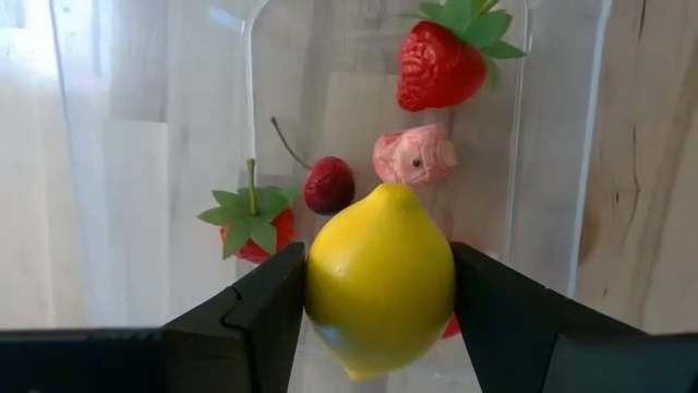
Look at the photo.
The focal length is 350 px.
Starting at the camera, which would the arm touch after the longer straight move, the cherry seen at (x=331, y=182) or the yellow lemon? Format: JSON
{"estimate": "the cherry"}
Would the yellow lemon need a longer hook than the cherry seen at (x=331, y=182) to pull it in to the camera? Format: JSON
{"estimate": "no"}
